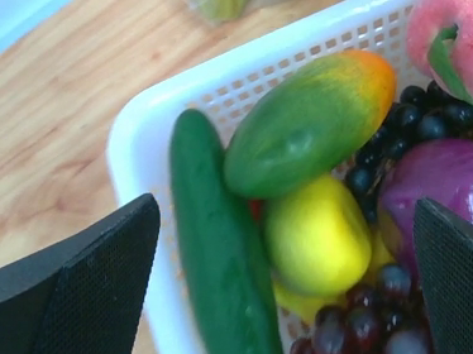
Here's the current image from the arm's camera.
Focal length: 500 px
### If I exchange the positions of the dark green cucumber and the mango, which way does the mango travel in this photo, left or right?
left

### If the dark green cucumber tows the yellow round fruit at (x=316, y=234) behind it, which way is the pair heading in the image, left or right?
left

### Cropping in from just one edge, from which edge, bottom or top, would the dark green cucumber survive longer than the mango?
top

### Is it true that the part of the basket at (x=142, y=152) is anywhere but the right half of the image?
yes

